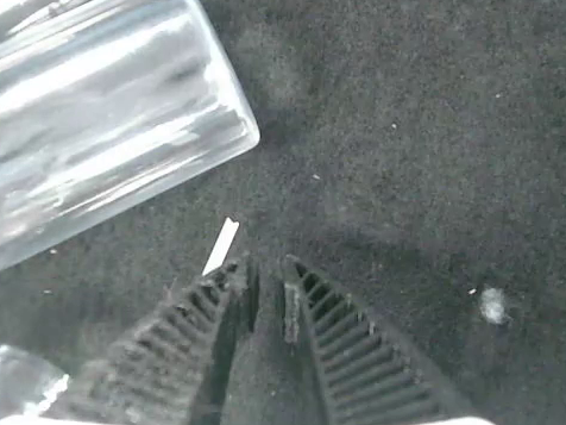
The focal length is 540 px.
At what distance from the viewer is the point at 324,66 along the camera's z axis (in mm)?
141

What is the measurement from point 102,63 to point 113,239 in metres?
0.045

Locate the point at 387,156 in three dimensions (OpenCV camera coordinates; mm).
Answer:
(27, -15, 140)

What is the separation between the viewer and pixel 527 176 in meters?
0.139

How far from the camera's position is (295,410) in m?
0.140

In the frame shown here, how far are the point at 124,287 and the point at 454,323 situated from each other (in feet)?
0.281

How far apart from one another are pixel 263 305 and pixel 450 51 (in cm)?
8.2

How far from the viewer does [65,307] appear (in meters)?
0.143

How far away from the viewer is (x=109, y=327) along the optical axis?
5.60 inches

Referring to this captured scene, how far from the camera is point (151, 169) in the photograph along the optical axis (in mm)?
140

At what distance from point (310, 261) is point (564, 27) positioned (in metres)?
0.090

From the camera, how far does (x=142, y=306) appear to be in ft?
0.464

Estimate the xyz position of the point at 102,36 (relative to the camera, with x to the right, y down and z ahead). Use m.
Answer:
(-0.045, -0.044, 0.135)

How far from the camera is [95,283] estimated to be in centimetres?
14.3

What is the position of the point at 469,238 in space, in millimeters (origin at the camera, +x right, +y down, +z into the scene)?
(48, 7, 139)

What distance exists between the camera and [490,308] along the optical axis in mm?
139

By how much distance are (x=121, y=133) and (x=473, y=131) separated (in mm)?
91

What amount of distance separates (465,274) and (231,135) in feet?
0.231
